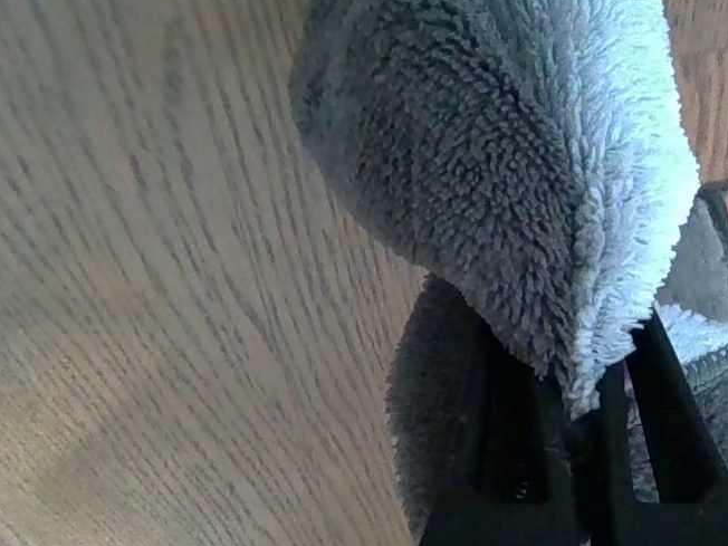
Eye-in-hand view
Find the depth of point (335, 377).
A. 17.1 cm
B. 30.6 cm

B

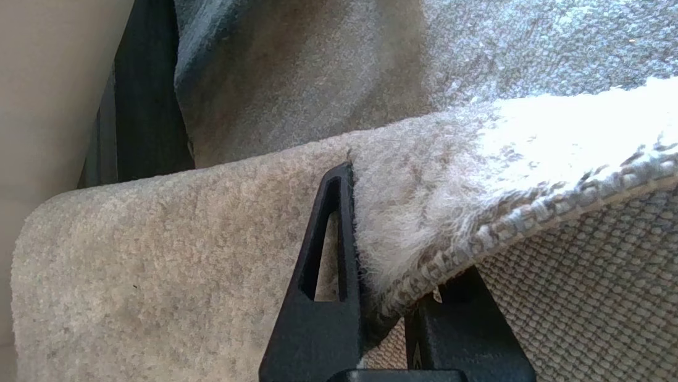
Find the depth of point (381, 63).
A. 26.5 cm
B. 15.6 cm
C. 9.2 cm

A

